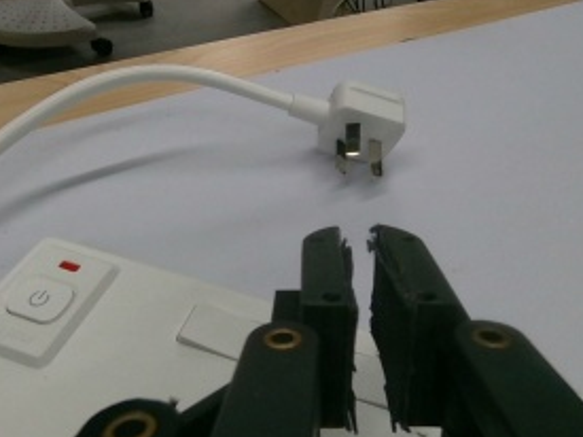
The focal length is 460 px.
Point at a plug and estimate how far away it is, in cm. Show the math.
Location: (363, 121)
Endpoints: (291, 109), (396, 141)
Size in the image = √((396 − 291)² + (141 − 109)²) = 110 px
Physical size ≈ 5.1 cm
Distance from the camera = focal length × physical size / size in the image = 460 × 5.1 / 110 = 21.3 cm
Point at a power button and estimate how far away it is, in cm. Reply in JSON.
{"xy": [39, 298], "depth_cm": 13.7}
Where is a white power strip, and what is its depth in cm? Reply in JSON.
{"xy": [98, 329], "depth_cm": 13.4}
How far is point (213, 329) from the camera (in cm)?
13.5
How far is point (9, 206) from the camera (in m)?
0.199
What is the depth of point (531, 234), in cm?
20.8
